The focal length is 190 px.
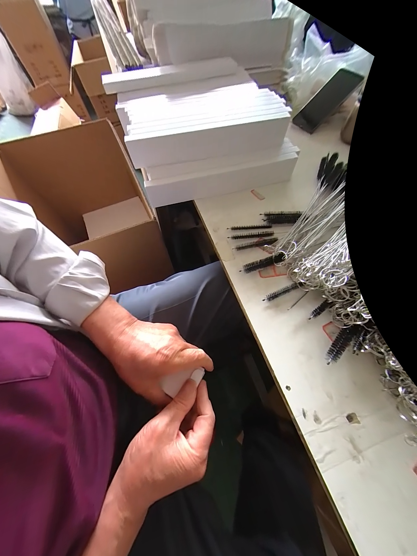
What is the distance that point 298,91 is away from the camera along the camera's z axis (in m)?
0.544

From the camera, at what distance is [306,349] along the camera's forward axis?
0.264 m

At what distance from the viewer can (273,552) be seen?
279mm

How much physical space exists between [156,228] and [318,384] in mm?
469

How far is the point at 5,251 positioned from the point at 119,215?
0.911 meters

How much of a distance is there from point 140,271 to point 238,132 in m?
0.442

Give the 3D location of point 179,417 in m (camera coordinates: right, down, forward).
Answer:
(-0.034, 0.167, 0.227)

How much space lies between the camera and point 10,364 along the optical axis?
0.520ft

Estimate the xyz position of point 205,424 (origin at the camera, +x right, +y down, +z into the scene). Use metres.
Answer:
(-0.003, 0.174, 0.227)

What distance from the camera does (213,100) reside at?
0.437 meters

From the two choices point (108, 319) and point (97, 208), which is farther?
point (97, 208)

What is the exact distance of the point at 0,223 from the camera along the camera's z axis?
216 mm

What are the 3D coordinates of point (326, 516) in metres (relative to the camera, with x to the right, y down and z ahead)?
(0.317, 0.639, 0.510)

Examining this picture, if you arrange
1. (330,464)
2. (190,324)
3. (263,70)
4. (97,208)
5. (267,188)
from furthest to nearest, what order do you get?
(97,208) > (263,70) > (267,188) > (190,324) > (330,464)

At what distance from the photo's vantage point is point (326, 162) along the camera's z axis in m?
0.416

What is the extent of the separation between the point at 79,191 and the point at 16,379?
1034 mm

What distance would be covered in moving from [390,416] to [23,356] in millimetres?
393

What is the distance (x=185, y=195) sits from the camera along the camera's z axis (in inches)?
15.38

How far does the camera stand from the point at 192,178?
36.8cm

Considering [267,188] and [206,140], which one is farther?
[267,188]

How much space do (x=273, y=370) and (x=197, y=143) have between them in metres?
0.409

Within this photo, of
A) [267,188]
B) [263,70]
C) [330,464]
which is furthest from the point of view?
[263,70]

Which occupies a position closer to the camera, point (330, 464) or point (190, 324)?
point (330, 464)
